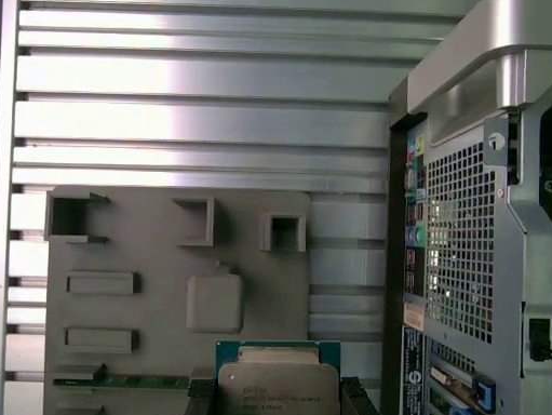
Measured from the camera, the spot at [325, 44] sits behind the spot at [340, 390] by 23.2 centimetres.
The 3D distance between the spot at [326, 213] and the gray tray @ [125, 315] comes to 19.0 centimetres.
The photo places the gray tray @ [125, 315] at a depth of 34.6 centimetres.
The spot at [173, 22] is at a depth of 37.4 centimetres.
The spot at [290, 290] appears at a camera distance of 35.9 centimetres.
